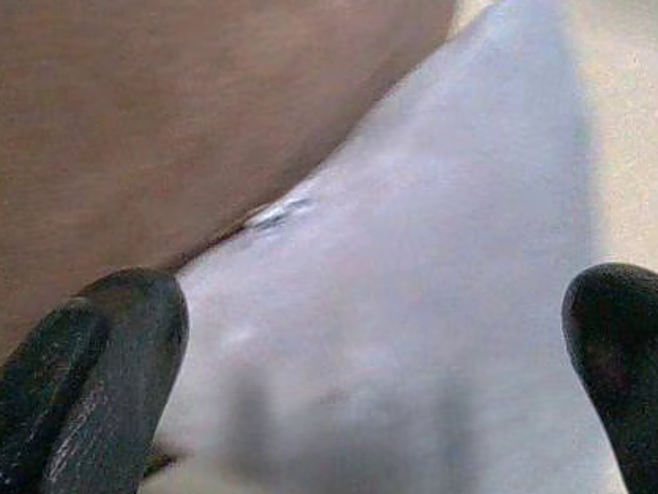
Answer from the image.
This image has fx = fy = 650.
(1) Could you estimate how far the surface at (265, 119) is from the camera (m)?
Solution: about 0.259 meters
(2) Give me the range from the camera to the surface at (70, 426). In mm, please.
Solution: about 65 millimeters
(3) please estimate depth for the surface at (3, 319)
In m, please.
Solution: about 0.222 meters
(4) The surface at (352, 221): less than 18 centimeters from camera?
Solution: no
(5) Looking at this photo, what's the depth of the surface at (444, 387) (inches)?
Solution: about 9.7 inches
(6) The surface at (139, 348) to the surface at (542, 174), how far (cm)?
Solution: about 22.7 centimeters
